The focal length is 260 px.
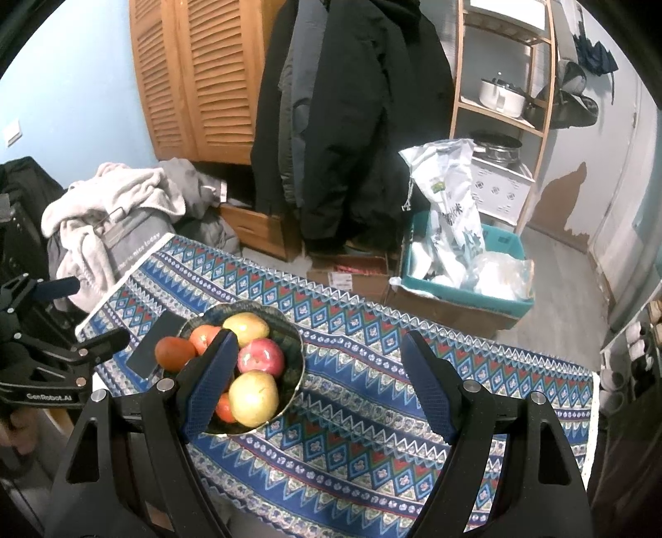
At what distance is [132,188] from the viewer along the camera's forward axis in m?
0.533

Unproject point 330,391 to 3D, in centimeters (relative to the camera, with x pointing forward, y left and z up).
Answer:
(34.0, -1.5, -17.9)

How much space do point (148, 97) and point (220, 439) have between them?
1.263 metres

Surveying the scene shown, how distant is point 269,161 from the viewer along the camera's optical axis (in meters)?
0.646

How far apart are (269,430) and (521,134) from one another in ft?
3.703

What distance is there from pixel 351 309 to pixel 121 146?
1.216 metres

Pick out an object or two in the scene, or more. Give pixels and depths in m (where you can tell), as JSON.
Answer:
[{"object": "counter", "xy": [409, 394]}, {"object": "bowl", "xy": [296, 355], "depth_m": 0.363}]

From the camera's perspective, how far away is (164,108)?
758 mm

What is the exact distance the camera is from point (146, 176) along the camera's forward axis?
0.566m

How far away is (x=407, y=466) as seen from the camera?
0.268 metres

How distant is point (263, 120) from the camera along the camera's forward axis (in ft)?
1.926

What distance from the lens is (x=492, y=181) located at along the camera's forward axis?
574 mm

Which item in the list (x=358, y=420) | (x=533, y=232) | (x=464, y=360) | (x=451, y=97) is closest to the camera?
(x=358, y=420)

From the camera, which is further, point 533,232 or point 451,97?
point 533,232

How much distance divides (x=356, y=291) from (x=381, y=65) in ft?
2.118

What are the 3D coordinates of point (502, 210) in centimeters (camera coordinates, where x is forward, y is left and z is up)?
(60.9, -54.7, 17.3)

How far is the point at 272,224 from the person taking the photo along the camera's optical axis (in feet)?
3.057

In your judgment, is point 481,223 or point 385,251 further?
point 385,251
